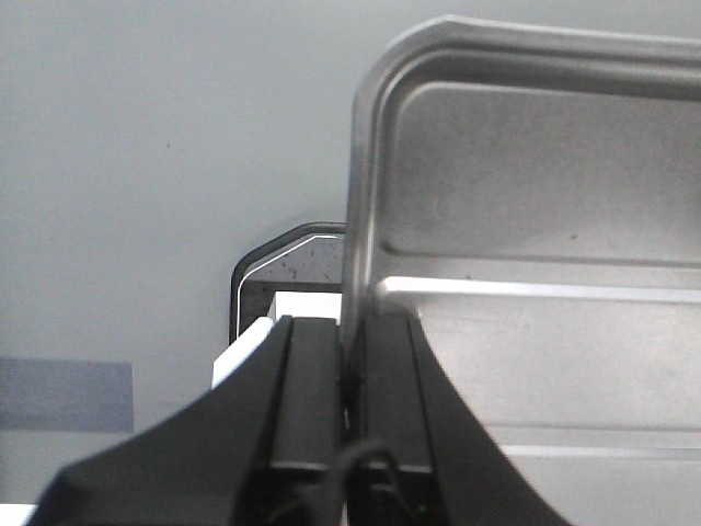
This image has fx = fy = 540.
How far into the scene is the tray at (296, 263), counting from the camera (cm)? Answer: Roughly 117.3 centimeters from the viewpoint.
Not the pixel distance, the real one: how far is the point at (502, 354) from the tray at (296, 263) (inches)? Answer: Approximately 41.2 inches.
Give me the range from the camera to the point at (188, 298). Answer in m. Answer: Maybe 0.977 meters.
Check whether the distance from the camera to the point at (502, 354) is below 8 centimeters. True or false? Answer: False
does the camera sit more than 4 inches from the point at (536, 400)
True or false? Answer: True
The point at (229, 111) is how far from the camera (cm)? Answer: It's roughly 89.8 centimeters from the lens.
